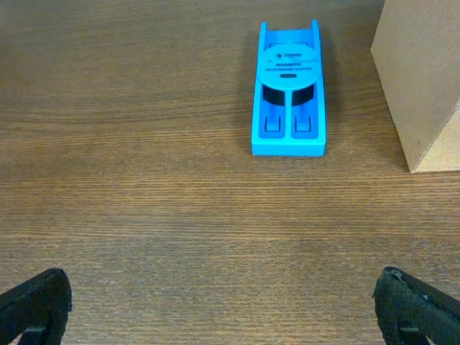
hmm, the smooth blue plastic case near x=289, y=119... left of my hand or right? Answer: The smooth blue plastic case near x=289, y=119? right.
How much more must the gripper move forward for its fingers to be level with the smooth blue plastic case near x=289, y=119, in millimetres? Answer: The smooth blue plastic case near x=289, y=119 is 150 millimetres ahead.
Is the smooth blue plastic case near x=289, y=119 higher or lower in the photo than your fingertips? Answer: In the photo, the smooth blue plastic case near x=289, y=119 appears higher than the fingertips.
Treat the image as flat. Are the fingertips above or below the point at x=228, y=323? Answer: In the image, the fingertips are above the point at x=228, y=323.
